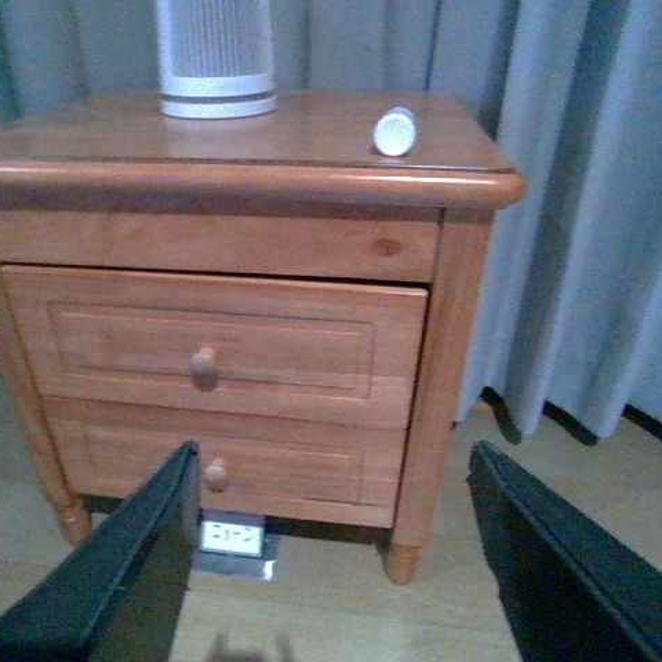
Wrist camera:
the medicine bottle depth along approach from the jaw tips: 36 cm.
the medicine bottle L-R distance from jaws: 7 cm right.
